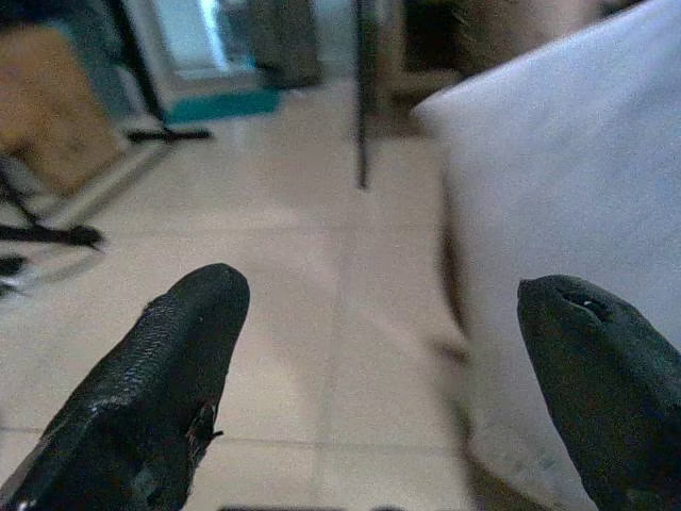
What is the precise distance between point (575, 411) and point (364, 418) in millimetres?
631

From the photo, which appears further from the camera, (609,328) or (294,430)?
(294,430)

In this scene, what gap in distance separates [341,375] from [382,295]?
196 millimetres

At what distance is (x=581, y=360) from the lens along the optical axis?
0.076 meters

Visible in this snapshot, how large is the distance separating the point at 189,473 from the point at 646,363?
0.074 metres

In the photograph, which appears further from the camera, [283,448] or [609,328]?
[283,448]

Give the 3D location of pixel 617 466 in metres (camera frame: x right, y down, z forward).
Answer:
(0.043, 0.033, 0.067)

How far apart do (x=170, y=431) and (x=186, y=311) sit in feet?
0.061

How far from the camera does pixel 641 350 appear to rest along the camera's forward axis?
0.219 ft

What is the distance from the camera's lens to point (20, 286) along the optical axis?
0.926 metres

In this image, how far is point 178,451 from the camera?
0.221 feet

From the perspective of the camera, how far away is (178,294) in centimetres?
7.8

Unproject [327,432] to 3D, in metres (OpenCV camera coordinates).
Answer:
(-0.026, 0.267, 0.656)

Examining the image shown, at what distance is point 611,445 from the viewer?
0.226 feet

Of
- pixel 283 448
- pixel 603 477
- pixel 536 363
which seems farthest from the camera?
pixel 283 448

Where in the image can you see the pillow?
[575, 234]

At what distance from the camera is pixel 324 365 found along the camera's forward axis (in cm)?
74.9

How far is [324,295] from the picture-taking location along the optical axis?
87.2 cm
